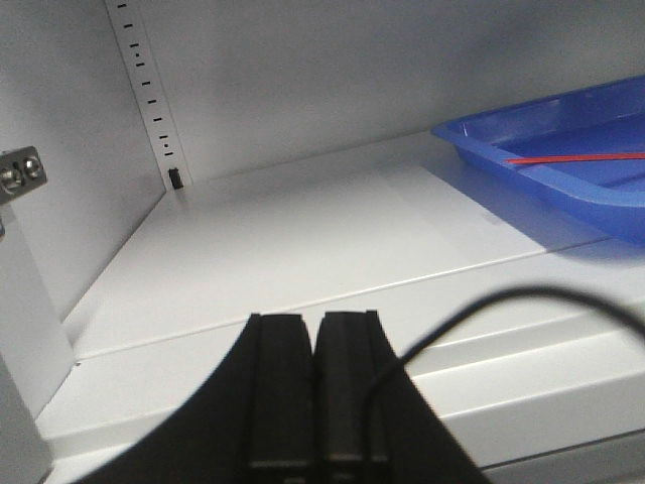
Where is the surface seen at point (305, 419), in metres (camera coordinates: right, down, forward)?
(-0.001, 0.031, 0.078)

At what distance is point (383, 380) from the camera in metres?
0.086

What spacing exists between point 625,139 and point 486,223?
0.548ft

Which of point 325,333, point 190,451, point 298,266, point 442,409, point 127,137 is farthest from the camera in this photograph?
point 127,137

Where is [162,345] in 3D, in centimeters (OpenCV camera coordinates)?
(-6.9, 5.7, 22.6)

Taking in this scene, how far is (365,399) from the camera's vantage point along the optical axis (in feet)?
0.267

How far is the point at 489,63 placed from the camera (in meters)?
0.555

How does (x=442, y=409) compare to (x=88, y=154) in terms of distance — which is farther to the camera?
(x=88, y=154)

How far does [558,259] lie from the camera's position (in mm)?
227

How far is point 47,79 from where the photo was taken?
32.0 cm

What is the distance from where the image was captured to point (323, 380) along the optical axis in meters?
0.088

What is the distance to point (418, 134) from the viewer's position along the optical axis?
55.7 cm

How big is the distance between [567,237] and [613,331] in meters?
0.077

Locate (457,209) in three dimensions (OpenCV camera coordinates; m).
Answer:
(0.090, -0.007, 0.314)

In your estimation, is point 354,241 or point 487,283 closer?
point 487,283

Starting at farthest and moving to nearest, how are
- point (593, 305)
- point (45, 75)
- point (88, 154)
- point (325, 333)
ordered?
point (88, 154) > point (45, 75) > point (593, 305) > point (325, 333)

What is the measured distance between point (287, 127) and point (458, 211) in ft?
0.949

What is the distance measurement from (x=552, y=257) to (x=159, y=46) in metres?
0.442

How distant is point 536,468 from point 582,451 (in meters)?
0.016

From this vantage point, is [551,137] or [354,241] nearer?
[354,241]

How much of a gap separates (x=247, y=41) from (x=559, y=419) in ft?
1.543

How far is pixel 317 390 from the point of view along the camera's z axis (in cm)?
8.7

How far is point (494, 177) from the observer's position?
0.353 meters
